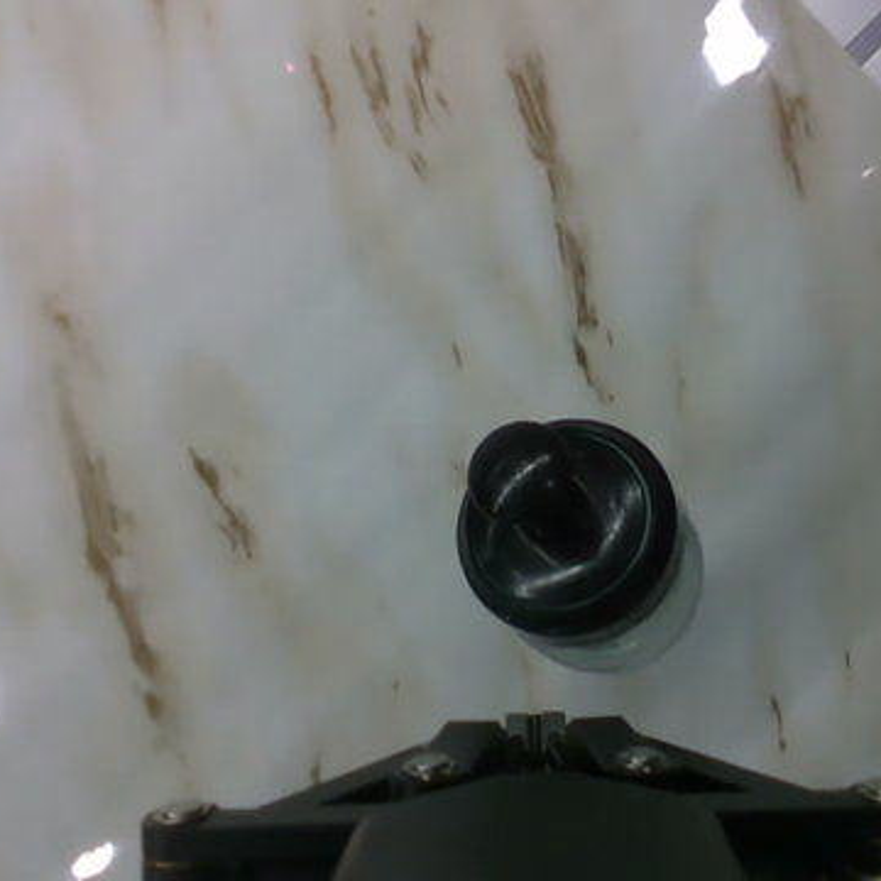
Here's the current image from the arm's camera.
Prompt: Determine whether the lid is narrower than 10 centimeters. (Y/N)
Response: Y.

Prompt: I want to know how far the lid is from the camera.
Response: Roughly 29.0 centimeters.

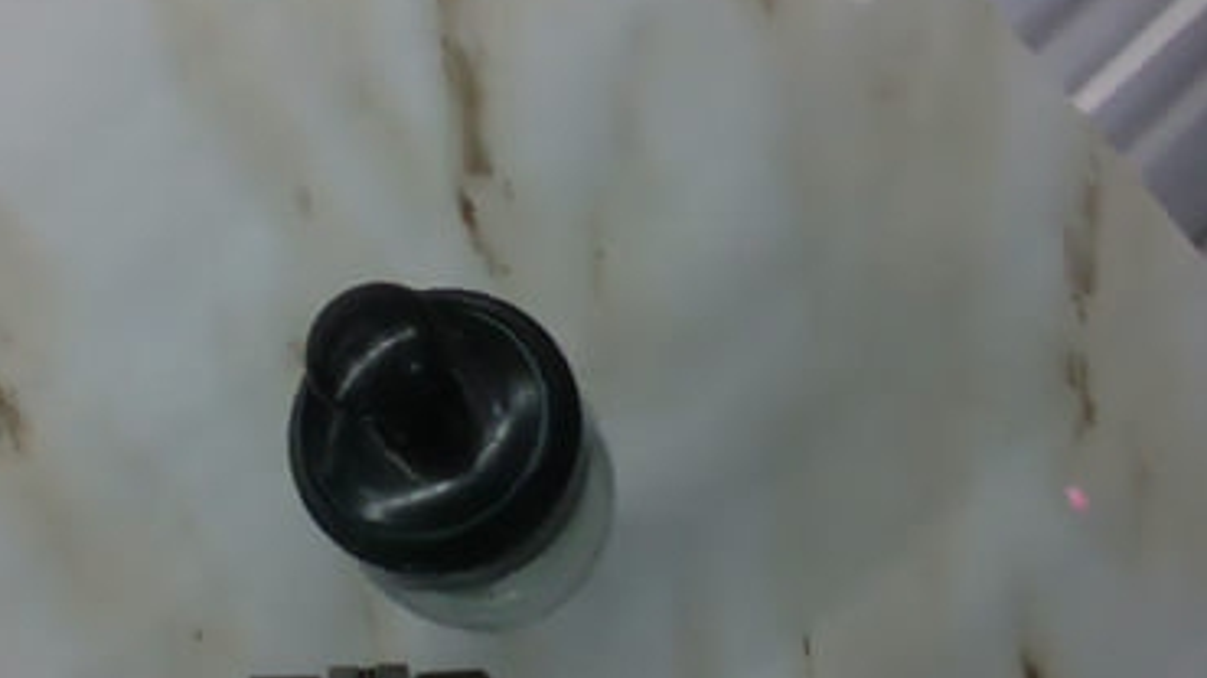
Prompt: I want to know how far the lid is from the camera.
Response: Roughly 28.4 centimeters.

